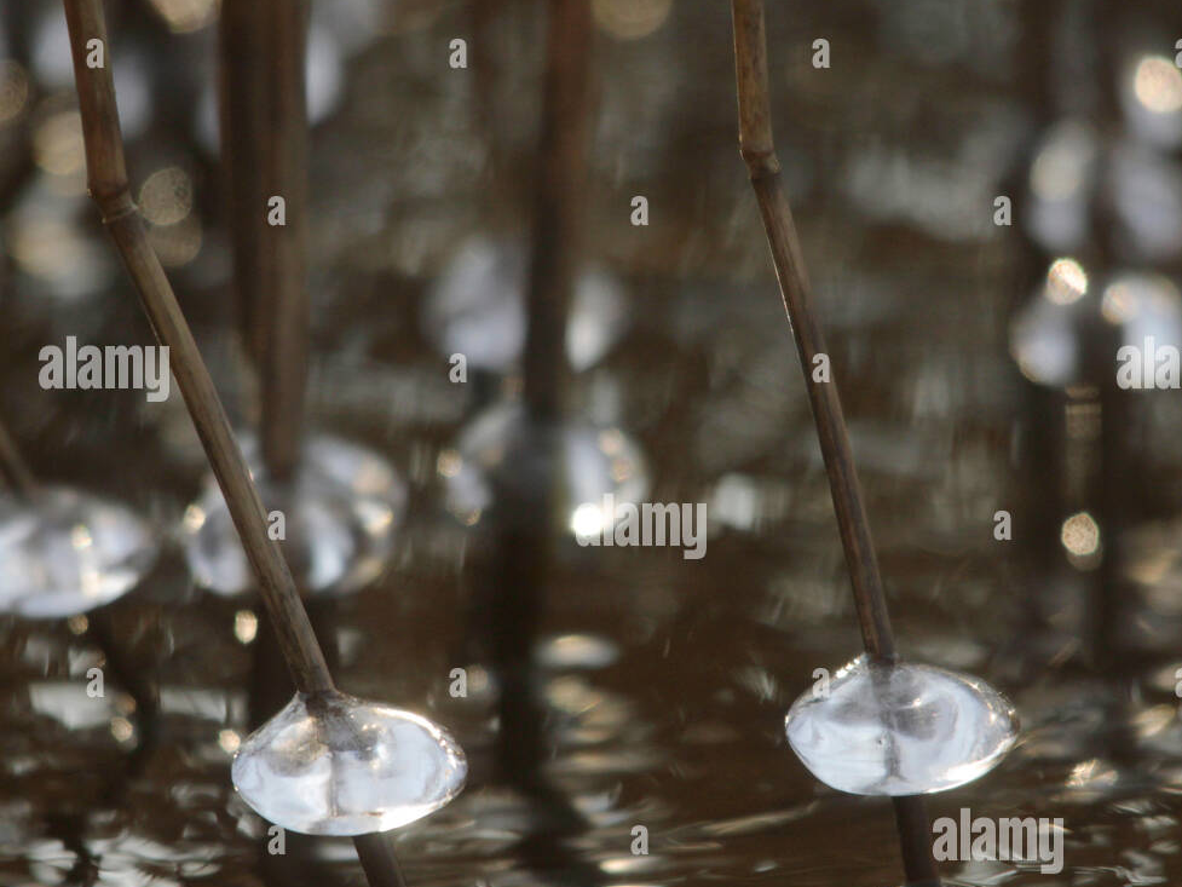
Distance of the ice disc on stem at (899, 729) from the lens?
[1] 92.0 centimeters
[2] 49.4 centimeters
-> 2
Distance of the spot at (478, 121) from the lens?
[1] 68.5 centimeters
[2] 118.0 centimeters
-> 1
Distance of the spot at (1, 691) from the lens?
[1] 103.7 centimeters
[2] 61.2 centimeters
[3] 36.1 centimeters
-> 2
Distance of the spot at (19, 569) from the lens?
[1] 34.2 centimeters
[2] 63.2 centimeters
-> 2
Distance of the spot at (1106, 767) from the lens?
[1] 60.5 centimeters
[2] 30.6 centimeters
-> 1
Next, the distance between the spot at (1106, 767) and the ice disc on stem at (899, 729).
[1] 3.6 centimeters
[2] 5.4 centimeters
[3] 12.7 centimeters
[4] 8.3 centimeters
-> 3
